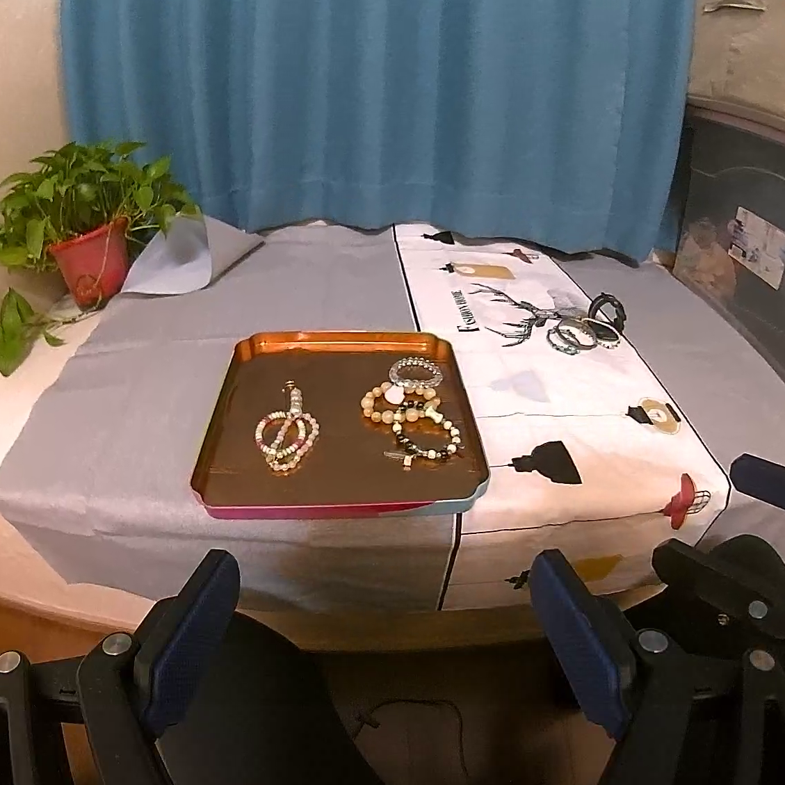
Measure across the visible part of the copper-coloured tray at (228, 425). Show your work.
Real size ≈ 26.1 cm
Edge pixels: (208, 426), (475, 422)
Size in pixels = √((475 - 208)² + (426 - 422)²) = 267 px
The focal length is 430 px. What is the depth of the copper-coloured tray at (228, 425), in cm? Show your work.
Distance from the camera = focal length × real size / size in pixels = 430 × 26.1 / 267 = 42.0 cm
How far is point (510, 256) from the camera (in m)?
0.766
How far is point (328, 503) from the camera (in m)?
0.350
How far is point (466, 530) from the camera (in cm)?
35.2
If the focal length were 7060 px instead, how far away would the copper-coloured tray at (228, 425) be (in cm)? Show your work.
Distance from the camera = focal length × real size / size in pixels = 7060 × 26.1 / 267 = 690.1 cm
